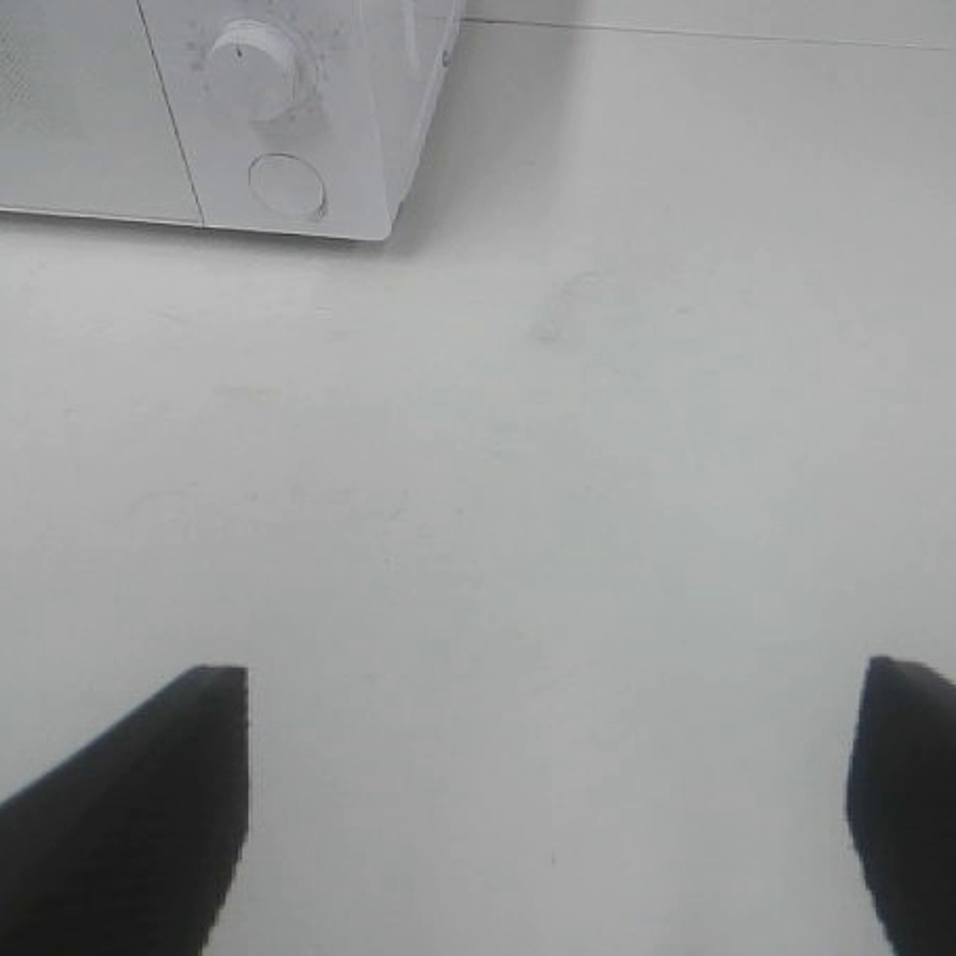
**Question:** Say how far the tool tip is from the microwave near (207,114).
**Answer:** ~42.3 cm

**Question:** Would a 20 cm advance of the TCP along its approach vector fall short of the round button near (287,184)?
**Answer:** yep

**Question:** Does reaching the round button near (287,184) mean moving the hand left or right?
**Answer:** left

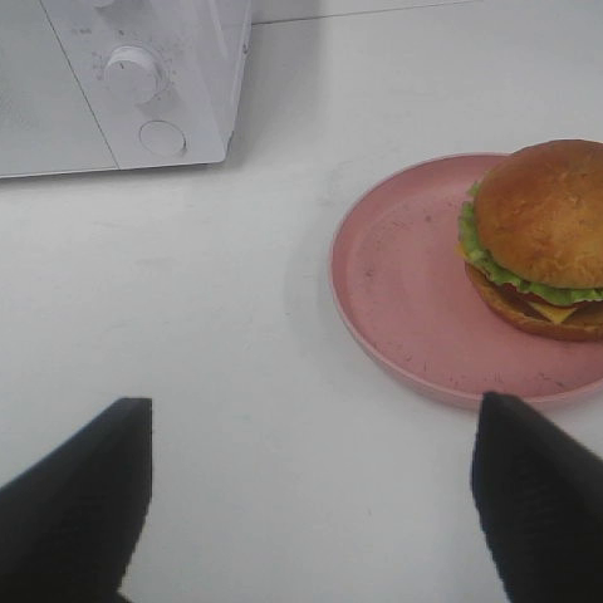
**Question:** Say how far the tool tip is from the microwave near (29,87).
**Answer:** ~44.2 cm

**Question:** Would a 50 cm advance of the TCP along its approach vector fall short of the pink plate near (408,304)?
**Answer:** nope

**Question:** Does reaching the burger mean moving the hand left or right?
**Answer:** right

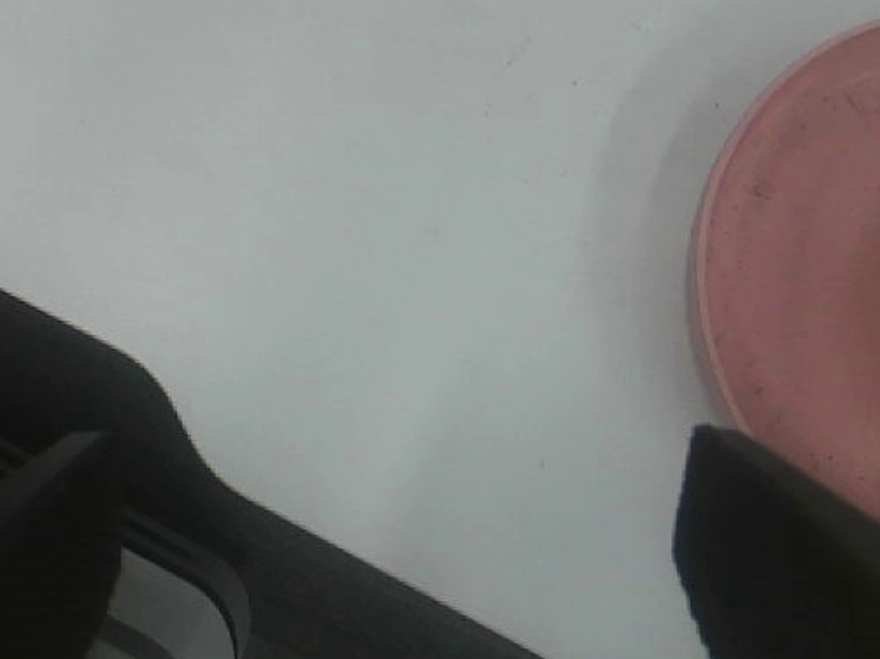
**Question:** Say how far the tool tip is from the pink plate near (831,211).
**Answer:** ~26.2 cm

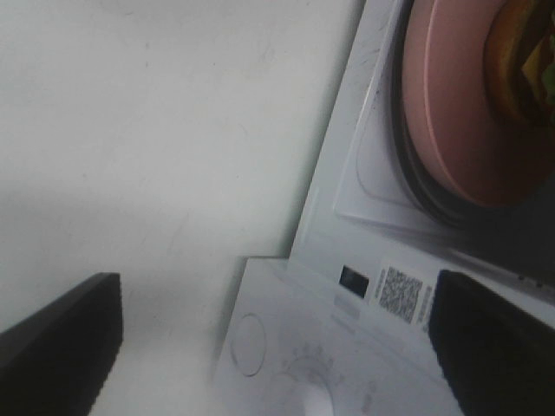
**Question:** Say how far the tool tip is from the burger.
**Answer:** ~25.7 cm

